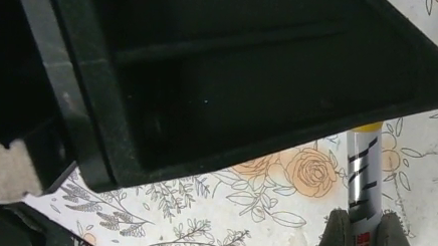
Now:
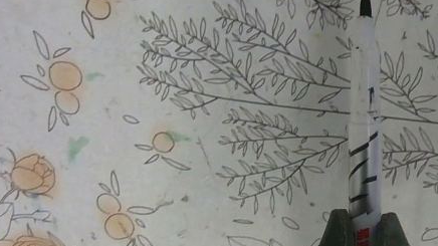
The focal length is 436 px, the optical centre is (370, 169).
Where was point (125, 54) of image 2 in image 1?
out of view
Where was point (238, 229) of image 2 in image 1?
out of view
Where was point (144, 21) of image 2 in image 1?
out of view
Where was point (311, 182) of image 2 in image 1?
out of view
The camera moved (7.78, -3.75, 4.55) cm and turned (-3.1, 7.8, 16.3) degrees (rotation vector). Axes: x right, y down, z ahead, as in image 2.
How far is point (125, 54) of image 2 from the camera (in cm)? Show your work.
Same point in image 1: out of view, so can't triangulate
Depth by eye: about 15.7 cm
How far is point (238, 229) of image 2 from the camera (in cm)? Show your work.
Same point in image 1: out of view, so can't triangulate
Depth by eye: about 17.1 cm
